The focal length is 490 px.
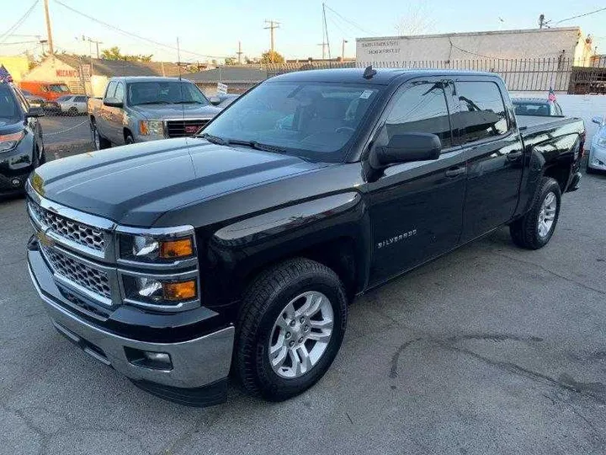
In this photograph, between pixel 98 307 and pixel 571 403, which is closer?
pixel 98 307

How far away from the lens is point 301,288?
2.71m

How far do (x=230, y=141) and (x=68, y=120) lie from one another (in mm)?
27557

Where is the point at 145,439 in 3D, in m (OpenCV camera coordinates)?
(-0.84, 1.13, 2.59)

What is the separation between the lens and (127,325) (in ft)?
7.57

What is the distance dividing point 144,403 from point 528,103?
9.80 meters

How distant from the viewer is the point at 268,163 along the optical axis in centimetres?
297

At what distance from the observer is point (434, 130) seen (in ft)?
12.1

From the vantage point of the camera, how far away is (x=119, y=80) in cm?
1034

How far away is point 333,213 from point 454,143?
5.08 feet

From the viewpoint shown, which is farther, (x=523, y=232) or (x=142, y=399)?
(x=523, y=232)

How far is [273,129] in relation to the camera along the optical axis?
361 cm

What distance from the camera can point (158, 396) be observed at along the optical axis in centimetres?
251

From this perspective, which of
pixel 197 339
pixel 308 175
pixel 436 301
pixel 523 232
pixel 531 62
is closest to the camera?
pixel 197 339

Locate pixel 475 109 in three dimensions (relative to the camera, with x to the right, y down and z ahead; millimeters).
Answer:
(1484, -1020, 4199)

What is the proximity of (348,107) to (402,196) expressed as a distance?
2.40 feet

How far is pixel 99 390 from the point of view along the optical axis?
2.98 m

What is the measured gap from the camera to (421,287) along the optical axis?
4.52 metres

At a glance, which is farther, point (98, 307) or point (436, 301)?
point (436, 301)

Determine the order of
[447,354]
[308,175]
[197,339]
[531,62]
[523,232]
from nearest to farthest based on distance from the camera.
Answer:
[197,339] → [308,175] → [447,354] → [523,232] → [531,62]

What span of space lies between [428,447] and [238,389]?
116 centimetres

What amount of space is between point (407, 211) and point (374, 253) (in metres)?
0.43

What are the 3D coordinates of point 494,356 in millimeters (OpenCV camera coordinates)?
(1346, 908, 3424)
